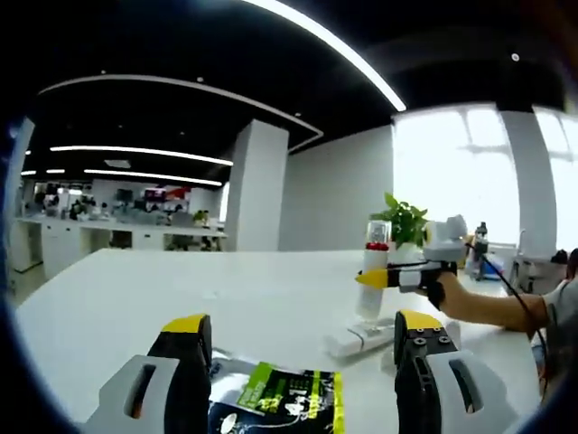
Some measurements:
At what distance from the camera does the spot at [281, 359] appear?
The range from the camera to the spot at [281, 359] is 19.8 centimetres.
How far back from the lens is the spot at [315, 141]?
The distance between the lens and the spot at [315, 141] is 371.8 centimetres.
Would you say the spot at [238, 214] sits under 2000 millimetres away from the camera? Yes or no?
no
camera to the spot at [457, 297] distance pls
Measured from the camera, the spot at [457, 297] is 21.3 centimetres away.
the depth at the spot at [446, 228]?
The spot at [446, 228] is at a depth of 23.6 centimetres.
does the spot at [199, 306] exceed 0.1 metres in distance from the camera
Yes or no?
yes
